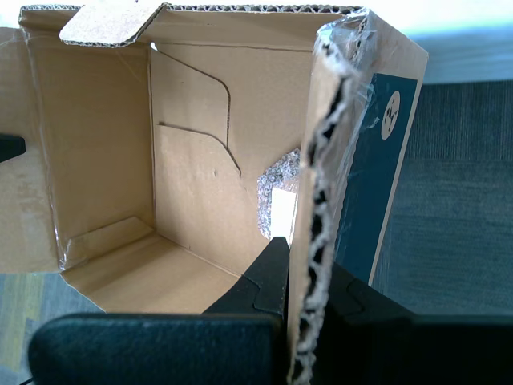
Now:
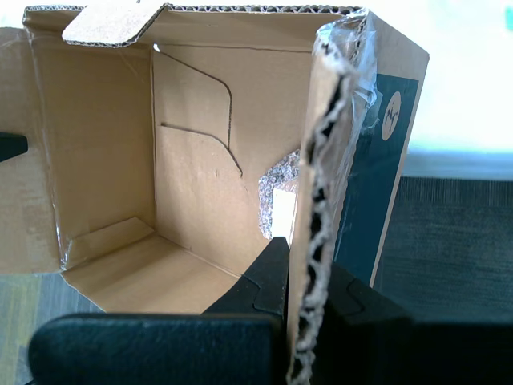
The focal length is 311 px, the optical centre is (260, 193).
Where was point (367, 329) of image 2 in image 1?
on the gripper
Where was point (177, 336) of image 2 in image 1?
on the gripper
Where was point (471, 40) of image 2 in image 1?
out of view
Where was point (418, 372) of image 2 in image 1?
on the gripper
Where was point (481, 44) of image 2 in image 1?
out of view
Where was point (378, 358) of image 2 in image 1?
on the gripper
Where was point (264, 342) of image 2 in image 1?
on the gripper
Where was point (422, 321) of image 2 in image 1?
on the gripper
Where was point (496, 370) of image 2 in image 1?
on the gripper
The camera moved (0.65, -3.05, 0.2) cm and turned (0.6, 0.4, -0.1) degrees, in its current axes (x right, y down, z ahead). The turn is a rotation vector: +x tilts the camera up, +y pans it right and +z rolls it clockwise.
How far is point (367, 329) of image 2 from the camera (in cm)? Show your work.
Same point in image 1: it moves with the camera, so can't triangulate
Depth ≈ 4.8 cm
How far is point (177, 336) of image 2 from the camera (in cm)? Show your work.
Same point in image 1: it moves with the camera, so can't triangulate
Depth ≈ 3.4 cm
